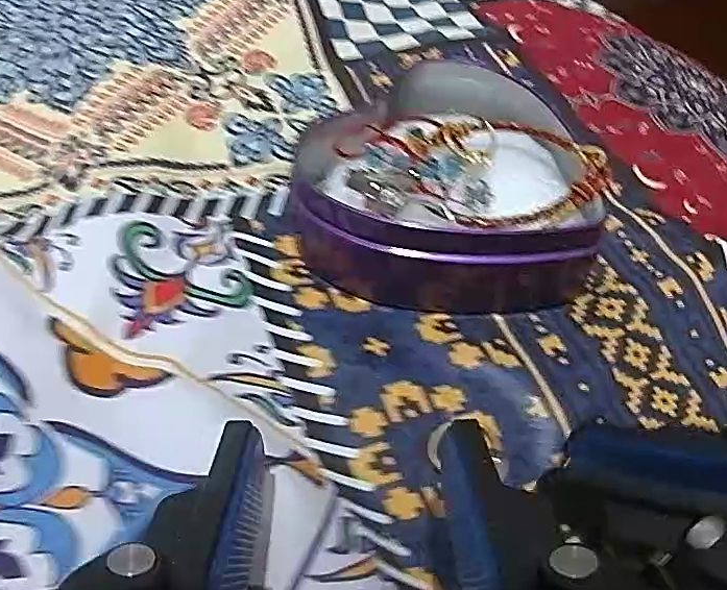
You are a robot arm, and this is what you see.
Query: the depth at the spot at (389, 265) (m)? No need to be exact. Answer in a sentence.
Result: Relative to the camera, the spot at (389, 265) sits at a depth of 0.19 m.
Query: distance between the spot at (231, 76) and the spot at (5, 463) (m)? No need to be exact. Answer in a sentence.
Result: The 3D distance between the spot at (231, 76) and the spot at (5, 463) comes to 0.18 m.
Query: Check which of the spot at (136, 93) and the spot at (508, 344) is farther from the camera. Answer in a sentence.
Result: Comparing how far the spot at (136, 93) and the spot at (508, 344) are from the camera, the farther is the spot at (136, 93).
